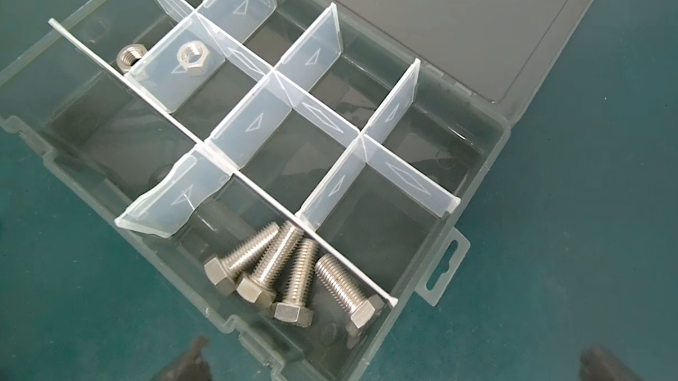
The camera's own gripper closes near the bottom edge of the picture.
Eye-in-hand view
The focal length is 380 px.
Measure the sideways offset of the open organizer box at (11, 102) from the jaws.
left: 10.4 inches
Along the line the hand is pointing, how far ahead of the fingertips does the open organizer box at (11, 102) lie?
about 7.6 inches
